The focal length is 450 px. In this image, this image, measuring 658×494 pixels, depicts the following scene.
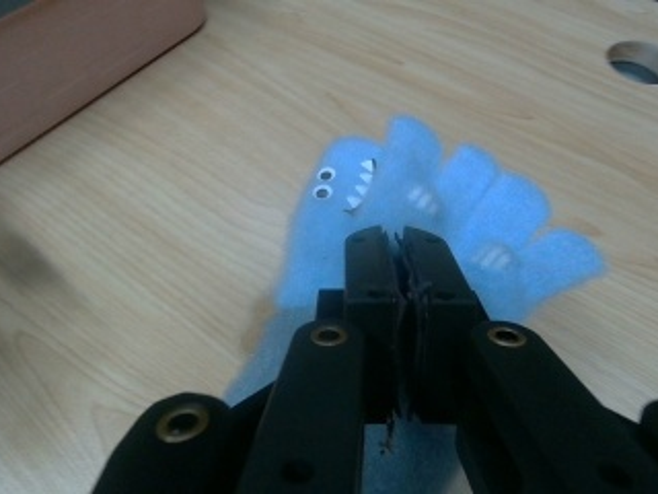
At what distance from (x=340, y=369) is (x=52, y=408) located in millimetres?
195

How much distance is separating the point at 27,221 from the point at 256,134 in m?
0.14

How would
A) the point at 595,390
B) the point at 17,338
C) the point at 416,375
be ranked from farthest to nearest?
the point at 17,338, the point at 595,390, the point at 416,375

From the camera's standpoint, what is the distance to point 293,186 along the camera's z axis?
0.869 ft

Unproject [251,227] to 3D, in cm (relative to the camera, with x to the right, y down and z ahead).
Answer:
(-4.2, -1.1, 25.1)

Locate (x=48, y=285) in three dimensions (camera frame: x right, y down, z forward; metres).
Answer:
(-0.145, 0.020, 0.236)

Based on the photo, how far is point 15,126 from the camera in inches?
10.71

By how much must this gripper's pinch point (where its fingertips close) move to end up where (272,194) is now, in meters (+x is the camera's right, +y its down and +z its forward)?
(-0.046, -0.037, 0.150)

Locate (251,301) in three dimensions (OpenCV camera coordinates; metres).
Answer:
(-0.038, 0.027, 0.227)

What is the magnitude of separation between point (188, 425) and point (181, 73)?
0.31 meters

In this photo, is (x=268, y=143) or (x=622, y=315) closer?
(x=622, y=315)

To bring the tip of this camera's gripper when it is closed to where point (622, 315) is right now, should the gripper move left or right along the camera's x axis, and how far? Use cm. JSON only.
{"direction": "right", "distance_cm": 13.3}

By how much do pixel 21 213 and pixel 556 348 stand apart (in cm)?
29.6

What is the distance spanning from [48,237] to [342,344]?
240 mm

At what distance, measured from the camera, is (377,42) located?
334 millimetres

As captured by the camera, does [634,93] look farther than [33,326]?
Yes

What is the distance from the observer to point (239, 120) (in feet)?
0.97

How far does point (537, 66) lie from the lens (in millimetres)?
316

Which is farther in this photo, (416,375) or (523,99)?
(523,99)

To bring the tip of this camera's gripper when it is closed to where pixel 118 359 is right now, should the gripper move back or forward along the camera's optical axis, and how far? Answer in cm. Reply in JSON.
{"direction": "forward", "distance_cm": 10.2}

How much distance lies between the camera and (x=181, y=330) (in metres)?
0.22

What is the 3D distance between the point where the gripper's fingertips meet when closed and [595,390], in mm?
150

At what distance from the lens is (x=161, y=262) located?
240 millimetres

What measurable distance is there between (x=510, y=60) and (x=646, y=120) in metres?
0.10

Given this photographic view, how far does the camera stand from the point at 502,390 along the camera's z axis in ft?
0.20

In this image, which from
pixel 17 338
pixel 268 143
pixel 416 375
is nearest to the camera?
pixel 416 375

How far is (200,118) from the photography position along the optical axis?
29.6 cm
